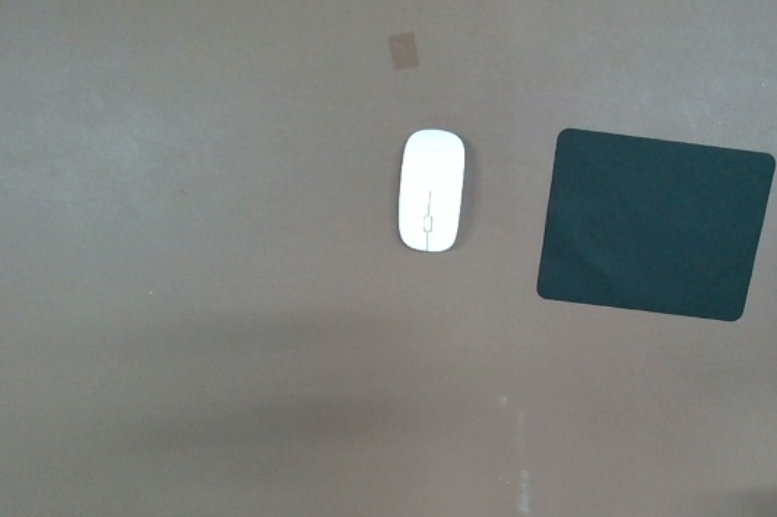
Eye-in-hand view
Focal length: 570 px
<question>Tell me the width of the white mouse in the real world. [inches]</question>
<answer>2.2</answer>
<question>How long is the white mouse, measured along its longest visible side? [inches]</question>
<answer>4.4</answer>
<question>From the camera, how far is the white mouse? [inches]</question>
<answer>20.7</answer>
